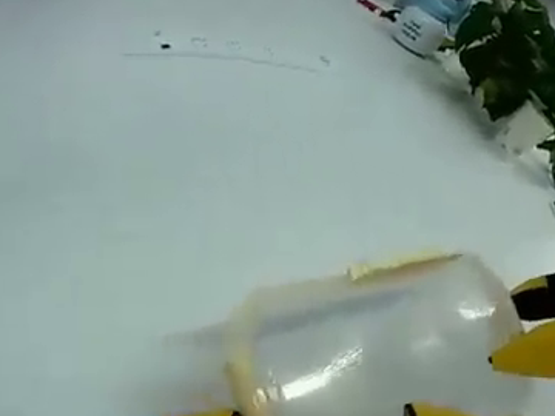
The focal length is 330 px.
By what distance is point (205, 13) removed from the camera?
0.40 metres

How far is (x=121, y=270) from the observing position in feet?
0.58

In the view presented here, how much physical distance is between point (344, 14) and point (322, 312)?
0.62 meters

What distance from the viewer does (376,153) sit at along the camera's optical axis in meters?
0.32

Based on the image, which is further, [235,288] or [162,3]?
[162,3]

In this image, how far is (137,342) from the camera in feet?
0.52

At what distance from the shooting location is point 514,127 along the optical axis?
440 mm

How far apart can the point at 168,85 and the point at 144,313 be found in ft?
0.69

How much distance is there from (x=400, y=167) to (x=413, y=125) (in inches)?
4.17

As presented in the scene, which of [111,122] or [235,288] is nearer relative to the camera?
[235,288]

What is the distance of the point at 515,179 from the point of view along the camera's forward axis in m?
0.44

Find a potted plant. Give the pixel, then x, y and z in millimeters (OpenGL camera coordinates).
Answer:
[529,62], at (380, 258, -371)

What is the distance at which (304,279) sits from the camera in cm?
21.2

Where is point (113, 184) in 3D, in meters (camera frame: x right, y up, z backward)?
(-0.116, 0.020, -0.209)

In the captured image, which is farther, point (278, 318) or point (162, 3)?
point (162, 3)

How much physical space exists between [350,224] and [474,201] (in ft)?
0.66

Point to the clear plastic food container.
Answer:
[367,378]

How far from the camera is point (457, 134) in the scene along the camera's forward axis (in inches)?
17.00

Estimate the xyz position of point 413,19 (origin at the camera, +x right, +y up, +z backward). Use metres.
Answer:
(0.266, 0.422, -0.578)
